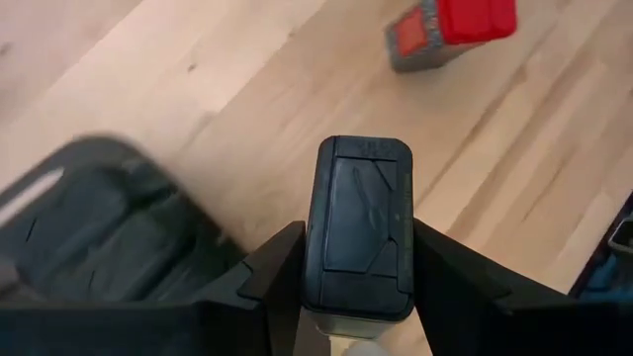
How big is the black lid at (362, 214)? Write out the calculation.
Physical span ≈ 5.3 cm
Edge pixels: (356, 317), (367, 137)
Apparent span = √((367 − 356)² + (317 − 137)²) = 180 px
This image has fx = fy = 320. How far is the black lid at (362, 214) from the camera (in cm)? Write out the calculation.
Depth = focal length × physical span / apparent span = 320 × 5.3 / 180 = 9.4 cm
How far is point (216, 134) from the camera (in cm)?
25.4
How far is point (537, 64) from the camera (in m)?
0.351
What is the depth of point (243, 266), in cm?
7.0
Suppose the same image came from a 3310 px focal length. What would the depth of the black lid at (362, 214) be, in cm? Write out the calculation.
Depth = focal length × physical span / apparent span = 3310 × 5.3 / 180 = 97.5 cm
